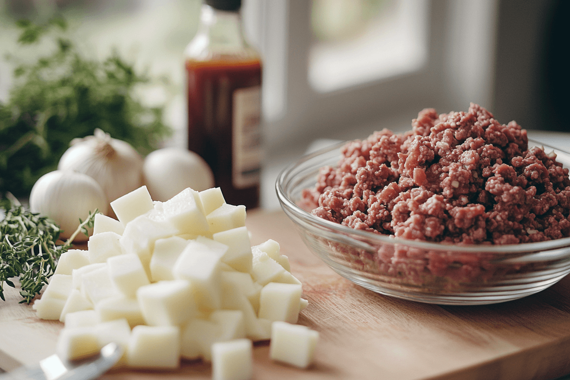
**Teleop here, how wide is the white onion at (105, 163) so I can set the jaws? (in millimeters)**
57 mm

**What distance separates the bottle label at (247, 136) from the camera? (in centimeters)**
66.1 cm

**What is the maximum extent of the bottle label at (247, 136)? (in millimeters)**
78 mm

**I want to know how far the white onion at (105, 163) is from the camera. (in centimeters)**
60.5 cm

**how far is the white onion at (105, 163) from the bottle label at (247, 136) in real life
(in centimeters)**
11.5 cm

